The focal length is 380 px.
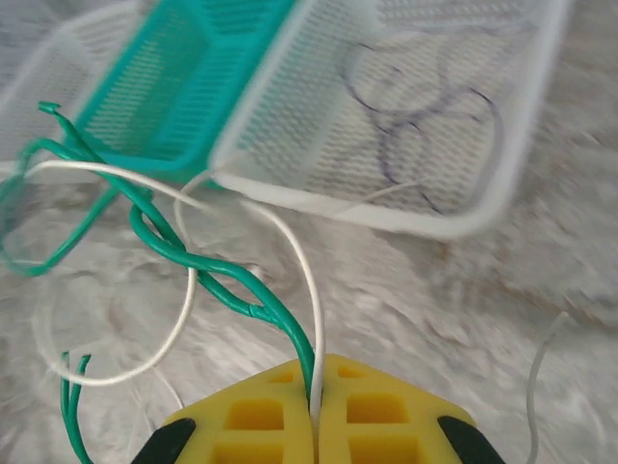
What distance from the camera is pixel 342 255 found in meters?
0.39

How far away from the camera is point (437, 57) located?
17.55 inches

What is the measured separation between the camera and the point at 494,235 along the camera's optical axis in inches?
13.23

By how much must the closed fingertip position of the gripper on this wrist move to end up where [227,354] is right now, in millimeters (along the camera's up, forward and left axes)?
(-89, 291, 86)

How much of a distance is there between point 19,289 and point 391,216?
0.59 meters

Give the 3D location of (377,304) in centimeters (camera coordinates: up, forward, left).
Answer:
(-6.6, 34.9, -6.2)

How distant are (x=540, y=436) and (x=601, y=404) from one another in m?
0.05

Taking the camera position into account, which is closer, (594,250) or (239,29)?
(594,250)

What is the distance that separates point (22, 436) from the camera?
0.44m

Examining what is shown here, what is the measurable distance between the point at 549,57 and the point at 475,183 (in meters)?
0.12

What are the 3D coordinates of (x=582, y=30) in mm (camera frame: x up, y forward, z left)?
(214, 396, -289)

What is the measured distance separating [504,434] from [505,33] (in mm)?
408

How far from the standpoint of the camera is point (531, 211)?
0.33 metres

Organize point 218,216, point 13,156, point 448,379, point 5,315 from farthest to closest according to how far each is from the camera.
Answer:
point 13,156, point 5,315, point 218,216, point 448,379

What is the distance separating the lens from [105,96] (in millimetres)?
536

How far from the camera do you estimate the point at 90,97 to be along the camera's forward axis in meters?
0.52

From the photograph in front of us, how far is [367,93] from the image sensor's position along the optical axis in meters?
0.46

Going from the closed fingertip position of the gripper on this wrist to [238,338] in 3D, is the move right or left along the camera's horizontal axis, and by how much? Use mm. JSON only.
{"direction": "left", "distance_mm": 74}

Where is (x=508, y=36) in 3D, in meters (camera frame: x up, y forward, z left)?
(0.220, 0.419, -0.222)

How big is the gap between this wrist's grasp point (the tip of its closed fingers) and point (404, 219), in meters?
0.18

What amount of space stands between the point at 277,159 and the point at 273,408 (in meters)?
0.36

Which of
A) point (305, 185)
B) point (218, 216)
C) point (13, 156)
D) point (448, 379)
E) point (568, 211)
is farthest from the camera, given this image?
point (13, 156)

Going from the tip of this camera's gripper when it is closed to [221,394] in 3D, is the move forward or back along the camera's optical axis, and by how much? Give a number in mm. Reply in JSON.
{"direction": "back", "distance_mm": 21}

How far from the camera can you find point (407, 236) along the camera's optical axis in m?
0.37

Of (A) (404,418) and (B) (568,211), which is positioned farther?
(B) (568,211)

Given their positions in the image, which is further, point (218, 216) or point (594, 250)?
point (218, 216)

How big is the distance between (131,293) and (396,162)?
35.9 centimetres
